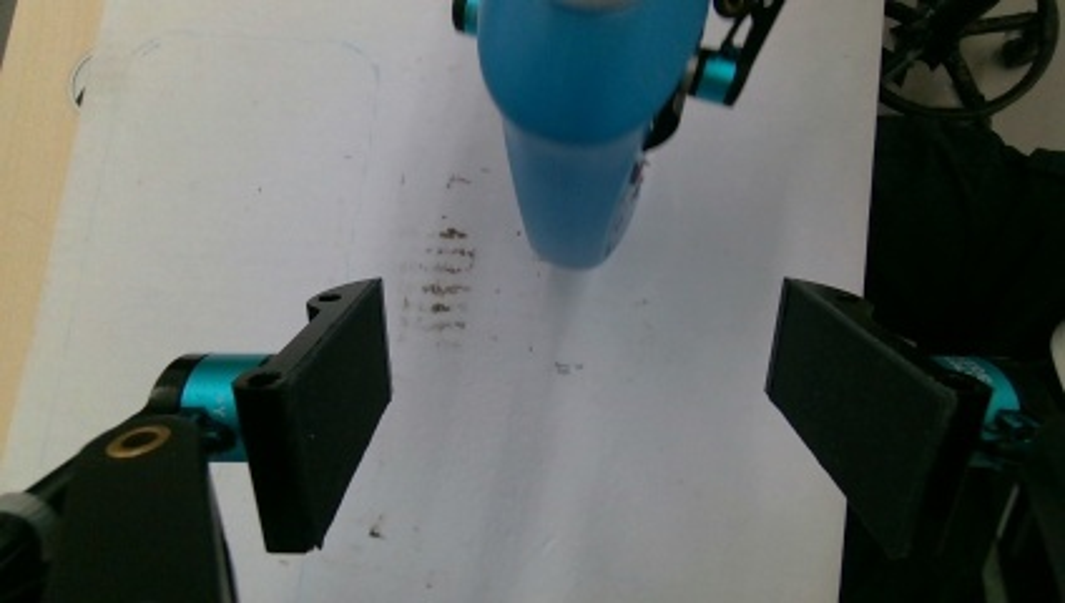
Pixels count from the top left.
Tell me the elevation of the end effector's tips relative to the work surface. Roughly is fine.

206 millimeters

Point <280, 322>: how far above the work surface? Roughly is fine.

0 millimeters

